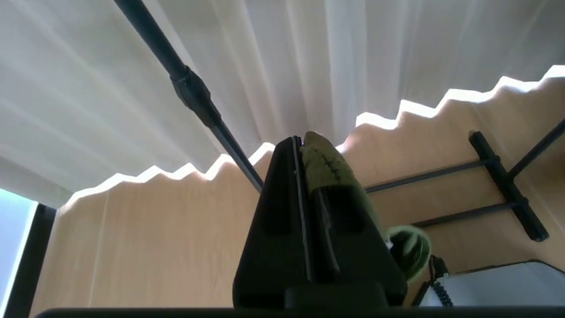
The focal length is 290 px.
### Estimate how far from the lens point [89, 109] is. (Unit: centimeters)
91.9 cm

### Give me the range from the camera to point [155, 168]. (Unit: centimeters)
128.6 cm

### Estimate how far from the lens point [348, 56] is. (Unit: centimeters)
87.6 cm

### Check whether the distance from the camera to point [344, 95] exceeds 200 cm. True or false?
False

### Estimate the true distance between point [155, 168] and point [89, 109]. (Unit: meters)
0.420 m

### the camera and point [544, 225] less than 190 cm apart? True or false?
True

